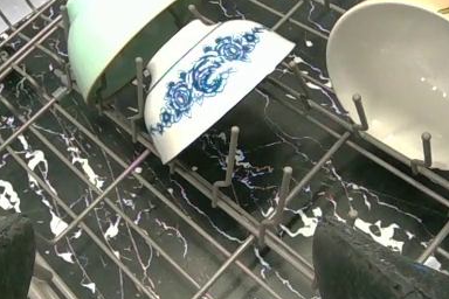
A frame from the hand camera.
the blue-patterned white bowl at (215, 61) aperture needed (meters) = 0.092
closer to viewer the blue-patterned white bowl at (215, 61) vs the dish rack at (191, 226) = blue-patterned white bowl
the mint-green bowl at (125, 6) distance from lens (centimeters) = 34.2
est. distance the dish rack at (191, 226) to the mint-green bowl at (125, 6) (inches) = 6.6
